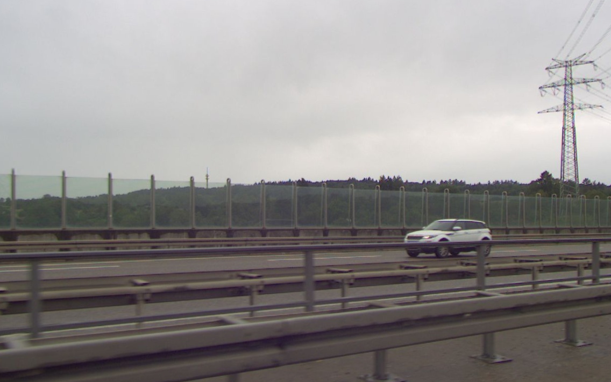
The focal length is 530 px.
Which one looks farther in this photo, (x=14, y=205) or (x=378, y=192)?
(x=378, y=192)

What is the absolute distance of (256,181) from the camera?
28096mm

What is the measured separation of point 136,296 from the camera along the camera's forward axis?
5395mm

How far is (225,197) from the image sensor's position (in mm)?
27015

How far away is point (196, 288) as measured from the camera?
5.65 meters

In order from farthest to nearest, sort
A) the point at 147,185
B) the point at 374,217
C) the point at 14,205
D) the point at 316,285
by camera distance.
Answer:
the point at 374,217, the point at 147,185, the point at 14,205, the point at 316,285

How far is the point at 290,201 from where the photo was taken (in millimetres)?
29233

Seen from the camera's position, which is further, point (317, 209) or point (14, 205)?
point (317, 209)

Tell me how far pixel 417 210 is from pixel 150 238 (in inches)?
714

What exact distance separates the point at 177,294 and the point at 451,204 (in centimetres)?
3208

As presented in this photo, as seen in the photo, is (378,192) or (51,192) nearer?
(51,192)

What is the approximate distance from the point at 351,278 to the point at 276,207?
2178cm

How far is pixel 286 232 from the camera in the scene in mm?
28848

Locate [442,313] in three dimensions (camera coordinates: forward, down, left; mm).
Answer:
(4251, 942, -1084)

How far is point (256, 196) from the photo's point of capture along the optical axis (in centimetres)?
2824

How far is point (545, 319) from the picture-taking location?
499cm

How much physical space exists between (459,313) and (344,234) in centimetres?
2517

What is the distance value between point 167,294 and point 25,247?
19.0m

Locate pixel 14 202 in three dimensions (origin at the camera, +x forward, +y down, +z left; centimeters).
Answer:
(2170, 46, 1224)

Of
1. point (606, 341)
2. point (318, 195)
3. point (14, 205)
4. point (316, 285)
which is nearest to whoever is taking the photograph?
point (606, 341)

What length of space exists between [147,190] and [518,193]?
28.0m

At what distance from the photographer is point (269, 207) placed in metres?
28.4

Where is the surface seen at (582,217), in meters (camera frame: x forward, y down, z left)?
(44.61, 2.08, -22.61)
